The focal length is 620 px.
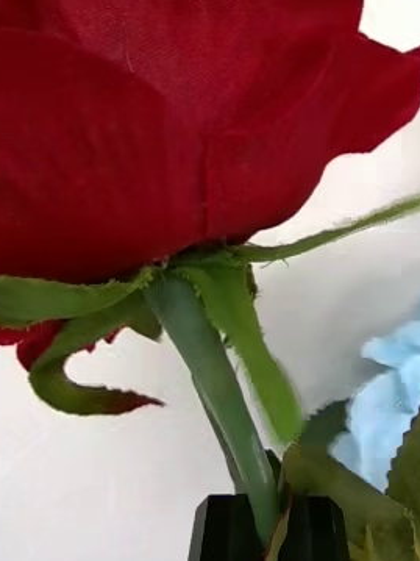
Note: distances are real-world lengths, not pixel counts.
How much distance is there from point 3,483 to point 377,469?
0.144m

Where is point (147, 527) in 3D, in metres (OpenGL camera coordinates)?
(-0.024, -0.099, -0.265)

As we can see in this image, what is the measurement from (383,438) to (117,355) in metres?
0.113

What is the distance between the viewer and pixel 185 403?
0.272 m

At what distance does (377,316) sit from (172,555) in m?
0.136

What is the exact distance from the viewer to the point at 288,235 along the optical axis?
0.939ft

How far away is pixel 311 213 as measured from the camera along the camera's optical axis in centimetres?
29.0

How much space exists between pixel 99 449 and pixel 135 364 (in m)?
0.036

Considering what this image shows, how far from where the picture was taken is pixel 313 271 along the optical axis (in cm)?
28.7

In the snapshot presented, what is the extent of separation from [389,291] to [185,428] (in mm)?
115

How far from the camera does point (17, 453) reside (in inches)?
10.19

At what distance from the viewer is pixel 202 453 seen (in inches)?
10.67

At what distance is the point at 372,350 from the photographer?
0.892ft

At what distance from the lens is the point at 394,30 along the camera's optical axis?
0.309 meters

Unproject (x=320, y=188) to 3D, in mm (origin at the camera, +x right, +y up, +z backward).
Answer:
(54, 45, -292)

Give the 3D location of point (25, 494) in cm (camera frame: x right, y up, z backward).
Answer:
(-7.1, -8.3, -25.8)

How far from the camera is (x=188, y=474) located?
0.269 meters
